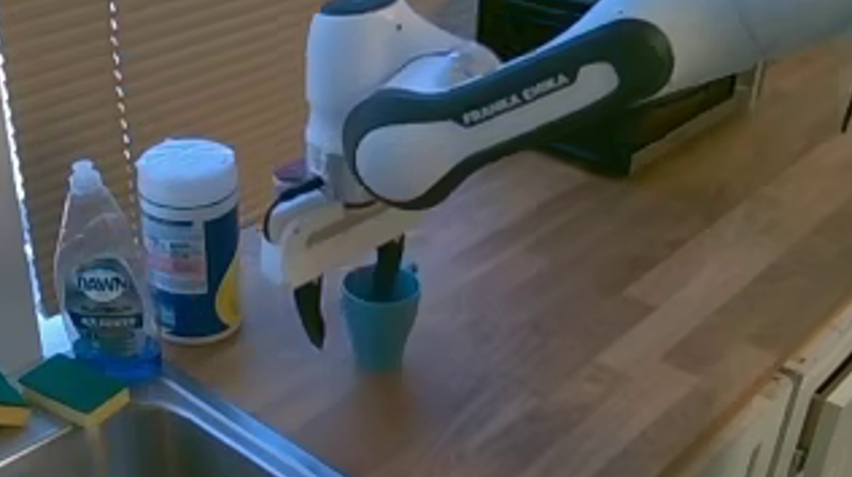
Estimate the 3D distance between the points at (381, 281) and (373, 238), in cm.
7.8
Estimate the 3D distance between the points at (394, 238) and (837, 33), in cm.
46.0
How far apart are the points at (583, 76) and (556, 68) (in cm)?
1.9
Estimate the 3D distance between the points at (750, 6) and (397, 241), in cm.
44.4
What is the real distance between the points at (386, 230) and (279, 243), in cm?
13.2
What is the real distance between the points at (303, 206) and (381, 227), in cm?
10.7
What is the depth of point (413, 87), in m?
0.842
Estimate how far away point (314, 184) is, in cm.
98.2
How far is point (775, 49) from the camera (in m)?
0.736
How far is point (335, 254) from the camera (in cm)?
102.6
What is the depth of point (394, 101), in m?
0.824
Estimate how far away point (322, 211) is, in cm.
98.5
